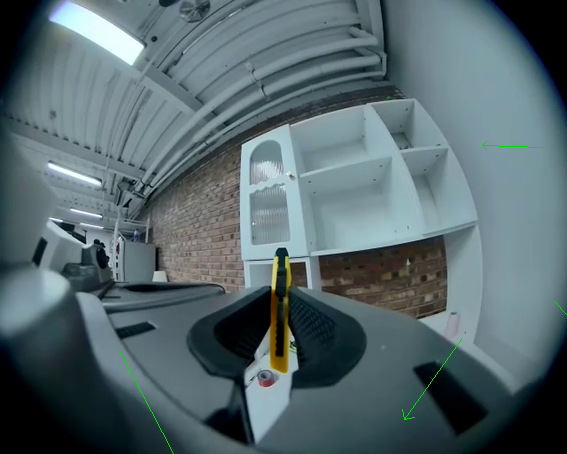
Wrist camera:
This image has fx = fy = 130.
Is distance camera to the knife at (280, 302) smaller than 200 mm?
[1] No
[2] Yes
2
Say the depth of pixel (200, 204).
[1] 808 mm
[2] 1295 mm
2
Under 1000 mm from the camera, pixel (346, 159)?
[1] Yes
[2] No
1
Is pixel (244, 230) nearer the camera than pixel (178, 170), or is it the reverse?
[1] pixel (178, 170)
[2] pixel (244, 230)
2
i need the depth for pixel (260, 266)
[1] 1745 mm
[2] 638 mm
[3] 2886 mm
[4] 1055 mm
2
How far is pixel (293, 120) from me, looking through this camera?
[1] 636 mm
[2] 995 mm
2
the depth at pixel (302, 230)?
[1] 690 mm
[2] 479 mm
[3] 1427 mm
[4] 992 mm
2
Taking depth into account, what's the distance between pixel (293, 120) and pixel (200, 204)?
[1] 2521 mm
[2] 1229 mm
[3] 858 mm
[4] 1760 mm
2
